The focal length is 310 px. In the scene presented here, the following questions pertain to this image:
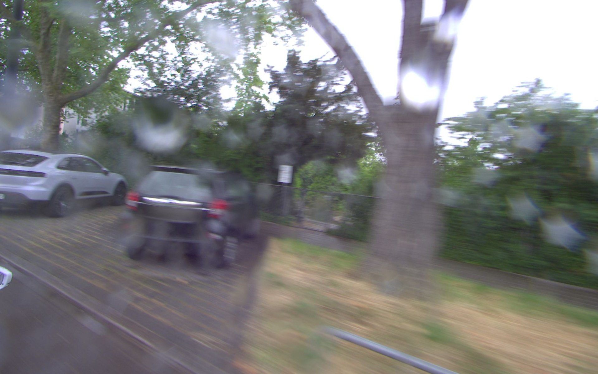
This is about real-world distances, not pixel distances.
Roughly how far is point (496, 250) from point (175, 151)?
12.3m

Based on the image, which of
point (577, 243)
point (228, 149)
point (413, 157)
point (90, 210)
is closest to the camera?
point (413, 157)

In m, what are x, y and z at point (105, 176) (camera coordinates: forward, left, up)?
(9.82, 6.23, 0.56)

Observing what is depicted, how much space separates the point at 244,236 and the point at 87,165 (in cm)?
568

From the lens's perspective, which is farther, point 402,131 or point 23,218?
point 23,218

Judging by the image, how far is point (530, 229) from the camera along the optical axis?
679 cm

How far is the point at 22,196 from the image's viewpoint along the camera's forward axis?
23.1ft

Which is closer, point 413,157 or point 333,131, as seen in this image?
point 413,157

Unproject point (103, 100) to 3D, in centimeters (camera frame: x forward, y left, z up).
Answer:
(1723, 1105, 512)

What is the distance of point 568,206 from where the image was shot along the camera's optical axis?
21.5 ft

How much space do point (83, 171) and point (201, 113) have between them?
629cm

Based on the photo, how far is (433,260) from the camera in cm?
412

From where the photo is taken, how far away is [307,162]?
1112cm

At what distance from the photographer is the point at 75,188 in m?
8.34

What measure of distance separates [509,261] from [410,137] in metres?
4.93

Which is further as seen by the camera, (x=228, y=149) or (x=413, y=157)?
(x=228, y=149)

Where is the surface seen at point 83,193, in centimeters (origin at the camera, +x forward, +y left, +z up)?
(883, 623, 7)

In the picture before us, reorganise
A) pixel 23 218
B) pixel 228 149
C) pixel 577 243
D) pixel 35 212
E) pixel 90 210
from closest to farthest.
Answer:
pixel 577 243
pixel 23 218
pixel 35 212
pixel 90 210
pixel 228 149

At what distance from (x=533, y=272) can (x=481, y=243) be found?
1.13m

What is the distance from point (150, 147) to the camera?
14.9 m

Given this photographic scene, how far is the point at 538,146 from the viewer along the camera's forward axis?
693cm

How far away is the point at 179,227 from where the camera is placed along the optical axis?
448cm

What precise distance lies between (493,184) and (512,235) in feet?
4.11
